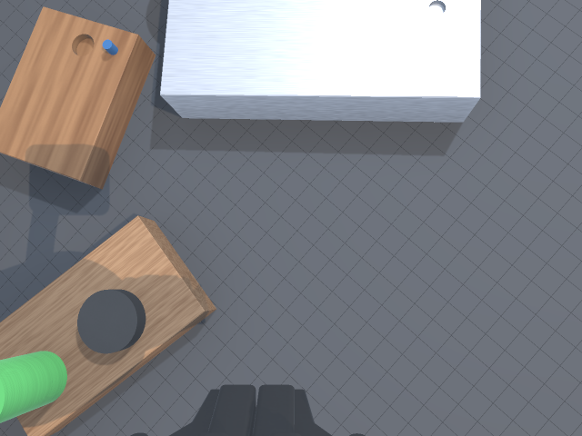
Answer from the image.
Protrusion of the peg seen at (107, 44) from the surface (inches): 0.3
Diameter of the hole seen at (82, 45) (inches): 0.6
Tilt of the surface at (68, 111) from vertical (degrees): 90
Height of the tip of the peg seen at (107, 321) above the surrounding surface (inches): 0.5
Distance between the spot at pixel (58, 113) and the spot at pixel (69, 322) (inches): 5.2
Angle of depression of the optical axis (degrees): 80
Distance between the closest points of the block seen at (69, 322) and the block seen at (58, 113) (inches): 1.6
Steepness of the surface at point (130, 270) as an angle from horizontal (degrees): 0
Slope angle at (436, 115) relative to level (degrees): 90
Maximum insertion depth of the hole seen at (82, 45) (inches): 0.2
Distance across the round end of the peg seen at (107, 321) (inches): 1.4
